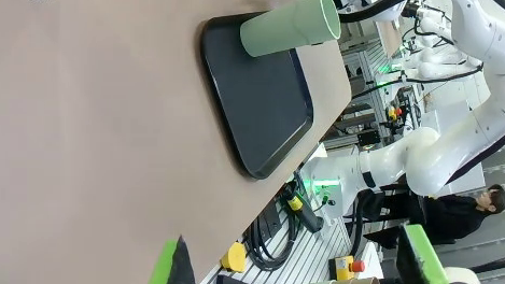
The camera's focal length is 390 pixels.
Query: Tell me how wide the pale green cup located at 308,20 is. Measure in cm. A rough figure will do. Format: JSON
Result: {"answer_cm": 7}
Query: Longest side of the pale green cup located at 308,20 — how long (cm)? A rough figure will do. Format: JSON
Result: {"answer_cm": 17}
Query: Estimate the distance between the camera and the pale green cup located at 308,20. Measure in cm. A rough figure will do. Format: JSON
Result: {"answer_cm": 60}
